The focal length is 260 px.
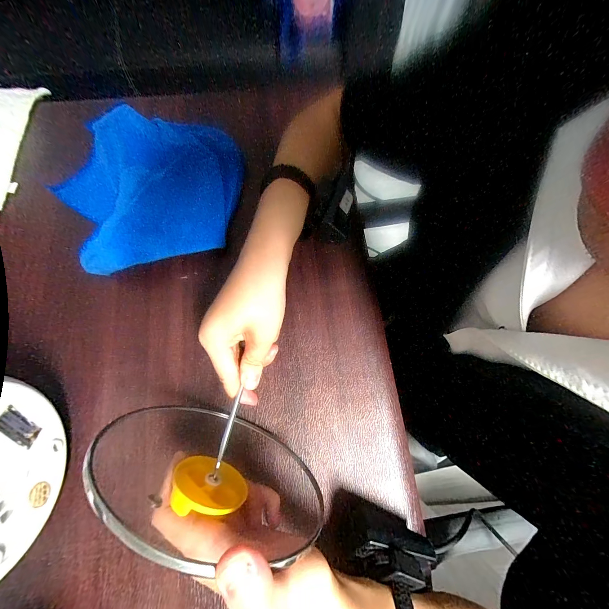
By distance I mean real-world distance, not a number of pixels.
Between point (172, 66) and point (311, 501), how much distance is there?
20.58 inches

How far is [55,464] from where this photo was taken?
242mm

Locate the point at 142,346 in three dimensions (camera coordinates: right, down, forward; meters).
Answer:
(-0.186, 0.048, 0.301)

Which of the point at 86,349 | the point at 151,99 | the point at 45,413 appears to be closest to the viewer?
the point at 45,413

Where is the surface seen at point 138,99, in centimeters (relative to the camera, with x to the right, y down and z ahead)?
(-26.2, -32.3, 41.5)

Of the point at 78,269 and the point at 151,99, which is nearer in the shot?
the point at 78,269

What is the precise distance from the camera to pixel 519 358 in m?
0.17

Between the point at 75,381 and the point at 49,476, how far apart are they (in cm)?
9.1

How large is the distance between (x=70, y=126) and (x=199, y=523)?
504 mm

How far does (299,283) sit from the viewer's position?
1.062ft

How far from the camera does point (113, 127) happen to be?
1.119 feet

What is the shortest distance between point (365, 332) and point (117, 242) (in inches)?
11.98

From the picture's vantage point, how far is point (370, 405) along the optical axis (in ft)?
0.94

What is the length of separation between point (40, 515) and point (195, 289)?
0.769 ft

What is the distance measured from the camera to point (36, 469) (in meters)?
0.23

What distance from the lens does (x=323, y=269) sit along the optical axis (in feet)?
1.07

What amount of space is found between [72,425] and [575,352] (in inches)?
16.78

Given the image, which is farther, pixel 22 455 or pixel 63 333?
pixel 63 333

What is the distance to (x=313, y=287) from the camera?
1.065 ft

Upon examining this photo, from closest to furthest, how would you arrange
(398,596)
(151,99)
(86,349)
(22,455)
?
(398,596) < (22,455) < (86,349) < (151,99)

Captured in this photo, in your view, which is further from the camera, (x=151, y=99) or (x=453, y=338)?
(x=151, y=99)

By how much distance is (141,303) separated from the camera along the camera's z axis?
0.31 m

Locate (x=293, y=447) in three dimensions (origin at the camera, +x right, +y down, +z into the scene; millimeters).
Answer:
(-12, 148, 274)
